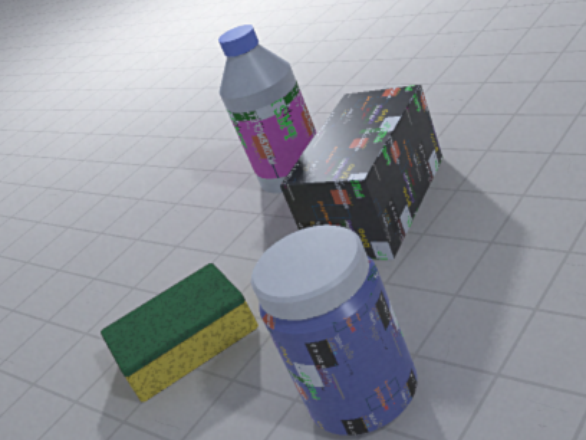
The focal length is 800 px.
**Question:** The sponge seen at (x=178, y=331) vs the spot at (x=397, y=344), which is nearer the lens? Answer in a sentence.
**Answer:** Of the sponge seen at (x=178, y=331) and the spot at (x=397, y=344), the camera is closer to the spot at (x=397, y=344).

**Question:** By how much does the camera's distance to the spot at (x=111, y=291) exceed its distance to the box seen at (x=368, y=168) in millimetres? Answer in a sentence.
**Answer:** The spot at (x=111, y=291) is farther from the camera than the box seen at (x=368, y=168) by 125 millimeters.

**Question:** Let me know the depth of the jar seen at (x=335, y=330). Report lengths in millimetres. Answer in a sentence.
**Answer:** The jar seen at (x=335, y=330) is at a depth of 385 millimeters.

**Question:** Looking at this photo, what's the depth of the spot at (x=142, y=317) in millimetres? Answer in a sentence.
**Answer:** Relative to the camera, the spot at (x=142, y=317) sits at a depth of 542 millimeters.

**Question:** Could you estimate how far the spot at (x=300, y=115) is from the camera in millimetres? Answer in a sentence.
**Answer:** Seen from the camera, the spot at (x=300, y=115) lies at a depth of 652 millimeters.

